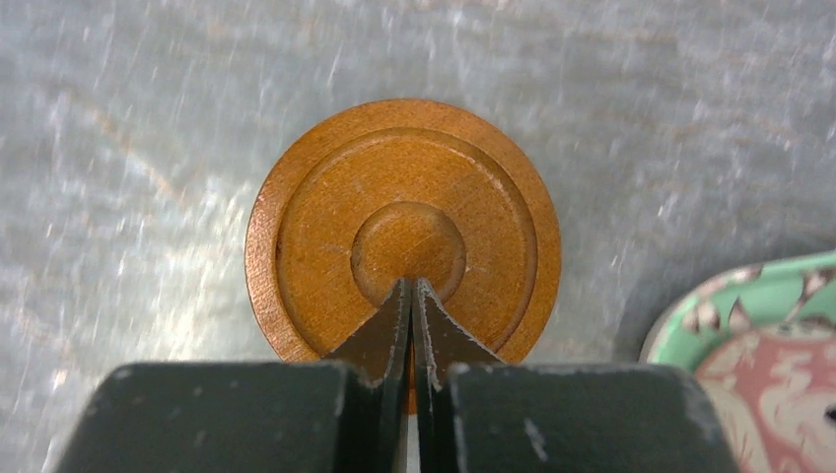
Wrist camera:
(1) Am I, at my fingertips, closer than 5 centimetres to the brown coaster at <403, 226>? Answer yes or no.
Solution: Yes.
